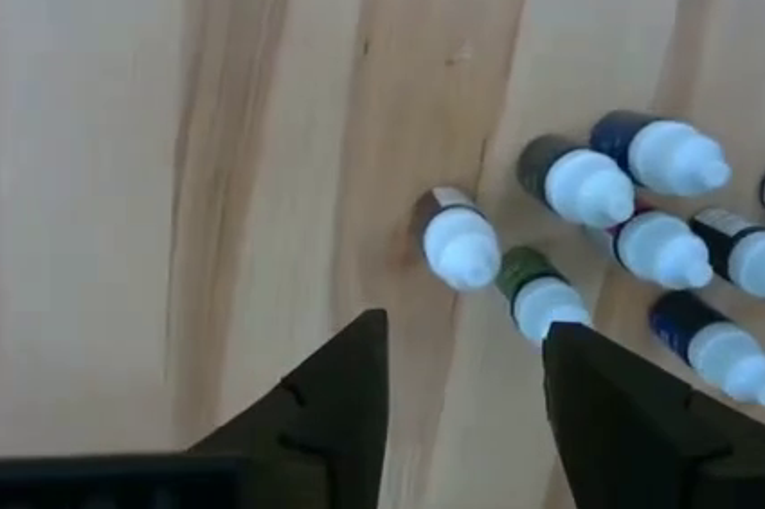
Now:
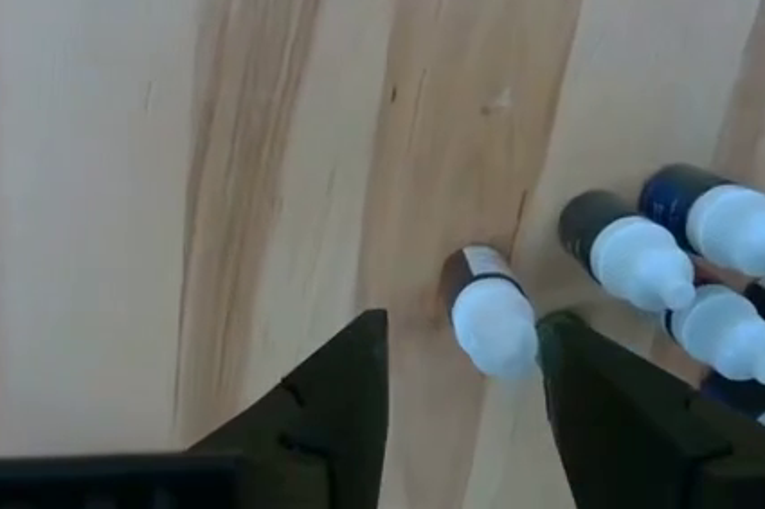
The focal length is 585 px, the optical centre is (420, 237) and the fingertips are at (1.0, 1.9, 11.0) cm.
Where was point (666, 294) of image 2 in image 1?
[611, 209]
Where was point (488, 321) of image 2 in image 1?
[456, 243]
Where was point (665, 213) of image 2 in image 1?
[610, 149]
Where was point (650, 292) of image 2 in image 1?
[597, 210]
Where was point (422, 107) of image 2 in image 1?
[391, 59]
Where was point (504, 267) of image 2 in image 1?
[470, 202]
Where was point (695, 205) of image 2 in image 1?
[635, 138]
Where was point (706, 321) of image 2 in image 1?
[647, 240]
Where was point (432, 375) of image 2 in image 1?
[407, 308]
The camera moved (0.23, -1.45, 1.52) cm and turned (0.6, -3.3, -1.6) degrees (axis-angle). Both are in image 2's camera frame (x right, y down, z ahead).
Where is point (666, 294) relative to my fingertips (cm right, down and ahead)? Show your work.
In image 1: (611, 209)
Lens distortion: small
Without the rotation = (611, 209) rotated by (-0.6, 3.3, 1.6) degrees = (650, 221)
Disparity in y = 221 − 294 = -73 px
Pixels from centre = 221 − 237 = -16 px
Depth = (focal length × move down − pixels from centre × move ahead) / disparity = (585 × (-1.45) − (-16) × 1.52) / (-73) = (-848.25 − (-24.32)) / (-73) = -823.93 / (-73) = 11.3 cm
Right of the camera = (x − centre x) × depth / focal length = (666 − 420) × 11.3 / 585 = 4.8 cm
Down from the camera = (y − centre y) × depth / focal length = (294 − 237) × 11.3 / 585 = 1.1 cm
Offset = (right, down, depth) − fingertips = (4.8, 1.1, 11.3) − (1.0, 1.9, 11.0) = (3.8, -0.8, 0.3) cm
Between the fingers? maybe
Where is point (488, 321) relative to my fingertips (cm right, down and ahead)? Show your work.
In image 1: (456, 243)
Lens distortion: small
Without the rotation = (456, 243) rotated by (-0.6, 3.3, 1.6) degrees = (490, 251)
Disparity in y = 251 − 321 = -70 px
Pixels from centre = 251 − 237 = 14 px
Depth = (focal length × move down − pixels from centre × move ahead) / disparity = (585 × (-1.45) − 14 × 1.52) / (-70) = (-848.25 − 21.28) / (-70) = -869.53 / (-70) = 12.4 cm
Right of the camera = (x − centre x) × depth / focal length = (488 − 420) × 12.4 / 585 = 1.4 cm
Down from the camera = (y − centre y) × depth / focal length = (321 − 237) × 12.4 / 585 = 1.8 cm
Offset = (right, down, depth) − fingertips = (1.4, 1.8, 12.4) − (1.0, 1.9, 11.0) = (0.4, -0.1, 1.4) cm
Between the fingers? maybe
